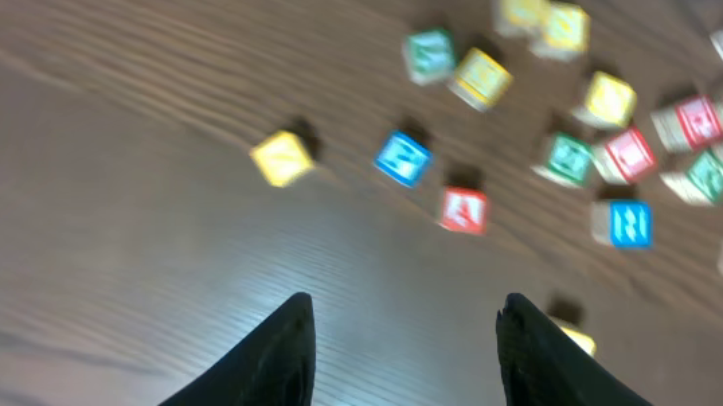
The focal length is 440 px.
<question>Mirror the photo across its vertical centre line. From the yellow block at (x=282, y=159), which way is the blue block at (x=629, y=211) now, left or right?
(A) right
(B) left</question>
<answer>B</answer>
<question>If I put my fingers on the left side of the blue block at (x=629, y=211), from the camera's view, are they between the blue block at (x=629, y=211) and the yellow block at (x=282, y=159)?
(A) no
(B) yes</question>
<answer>B</answer>
